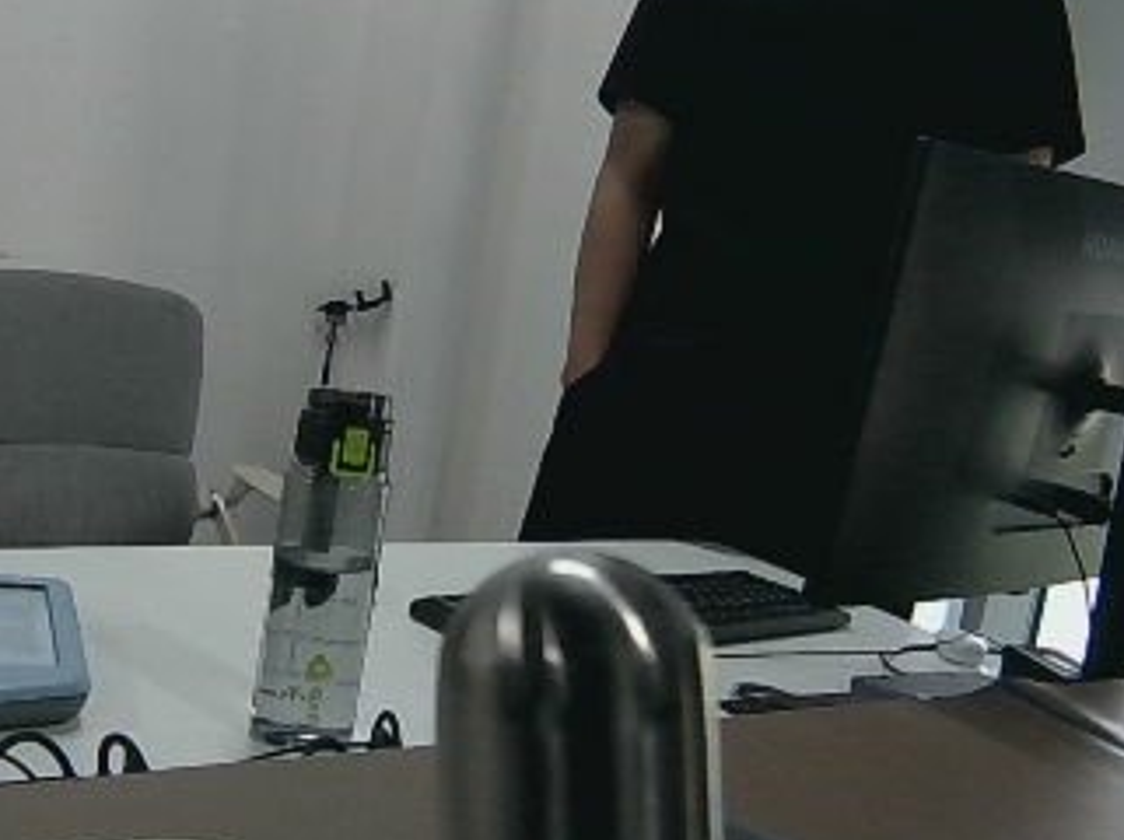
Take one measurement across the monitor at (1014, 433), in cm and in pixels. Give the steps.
Real size ≈ 31.4 cm
Edges: (975, 591), (1079, 177)
Size in pixels = sqrt((1079 - 975)^2 + (591 - 177)^2) = 427 px
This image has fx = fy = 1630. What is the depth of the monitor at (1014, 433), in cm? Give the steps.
Distance = focal length * real size / size in pixels = 1630 * 31.4 / 427 = 119.9 cm
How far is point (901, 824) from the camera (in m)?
0.82
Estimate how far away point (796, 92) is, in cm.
175.5
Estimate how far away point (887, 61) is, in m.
1.73
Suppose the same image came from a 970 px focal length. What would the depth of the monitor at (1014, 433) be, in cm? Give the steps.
Distance = focal length * real size / size in pixels = 970 * 31.4 / 427 = 71.3 cm
